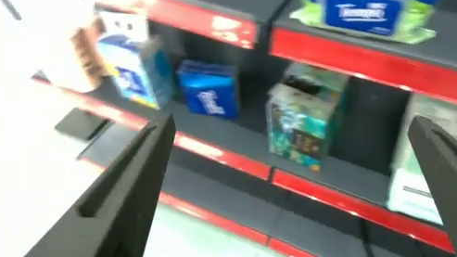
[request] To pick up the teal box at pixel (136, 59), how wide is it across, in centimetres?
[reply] 15.7
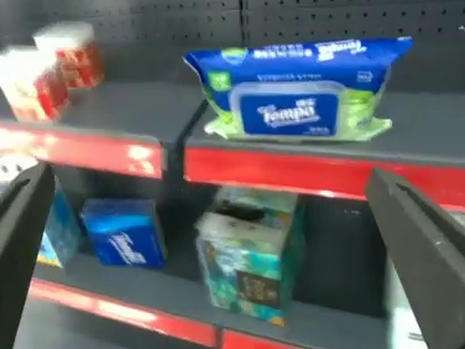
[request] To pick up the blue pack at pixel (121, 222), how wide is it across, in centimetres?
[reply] 14.0
